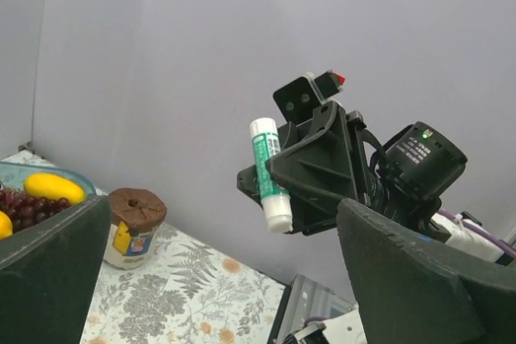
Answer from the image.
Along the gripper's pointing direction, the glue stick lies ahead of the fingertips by 0.062 metres.
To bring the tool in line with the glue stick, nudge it right.
